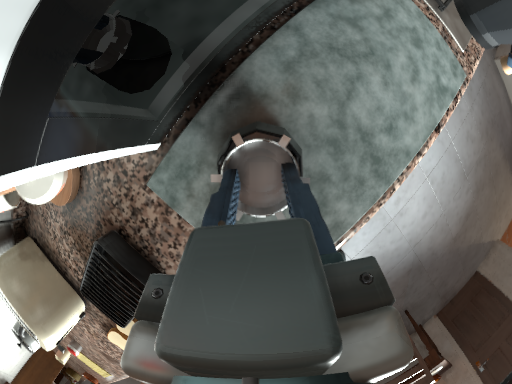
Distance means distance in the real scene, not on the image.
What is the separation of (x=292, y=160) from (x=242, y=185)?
50mm

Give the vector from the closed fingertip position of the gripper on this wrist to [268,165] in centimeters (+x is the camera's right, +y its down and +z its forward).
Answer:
(0.7, -0.9, 1.1)

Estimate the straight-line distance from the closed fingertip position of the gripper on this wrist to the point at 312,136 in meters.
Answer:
0.11

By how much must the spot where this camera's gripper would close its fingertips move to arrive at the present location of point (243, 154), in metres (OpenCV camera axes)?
(-0.014, -0.018, 0.007)

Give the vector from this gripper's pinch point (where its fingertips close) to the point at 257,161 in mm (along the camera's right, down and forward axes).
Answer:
(-2, -13, 11)

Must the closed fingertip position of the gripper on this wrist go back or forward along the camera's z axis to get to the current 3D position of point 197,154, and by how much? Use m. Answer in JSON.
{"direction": "forward", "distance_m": 0.086}

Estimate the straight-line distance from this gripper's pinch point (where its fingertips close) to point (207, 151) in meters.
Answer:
0.11

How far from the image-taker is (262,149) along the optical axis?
0.571 ft

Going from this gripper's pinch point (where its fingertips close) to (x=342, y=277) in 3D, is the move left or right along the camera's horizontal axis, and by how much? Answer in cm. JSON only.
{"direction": "right", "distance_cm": 2.3}

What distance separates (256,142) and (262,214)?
0.06 m

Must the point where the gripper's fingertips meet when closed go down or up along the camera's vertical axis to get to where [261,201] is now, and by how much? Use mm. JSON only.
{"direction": "down", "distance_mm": 22}

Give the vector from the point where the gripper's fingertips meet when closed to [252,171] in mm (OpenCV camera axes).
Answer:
(-7, -4, 13)

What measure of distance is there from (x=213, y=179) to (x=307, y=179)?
0.239 feet

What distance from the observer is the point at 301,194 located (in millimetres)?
117

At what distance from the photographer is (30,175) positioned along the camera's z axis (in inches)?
2.71

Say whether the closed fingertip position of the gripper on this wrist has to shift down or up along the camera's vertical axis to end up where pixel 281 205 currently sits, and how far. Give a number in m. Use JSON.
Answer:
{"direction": "down", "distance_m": 0.025}

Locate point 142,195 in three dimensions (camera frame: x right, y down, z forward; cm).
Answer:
(-17.0, 0.5, 27.7)

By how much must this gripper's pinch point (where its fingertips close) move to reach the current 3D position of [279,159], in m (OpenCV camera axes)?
(0.017, -0.014, 0.008)

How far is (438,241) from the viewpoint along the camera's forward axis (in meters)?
1.26

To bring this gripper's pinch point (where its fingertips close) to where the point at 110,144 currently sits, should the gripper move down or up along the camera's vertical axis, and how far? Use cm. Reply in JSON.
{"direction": "up", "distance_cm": 2.5}
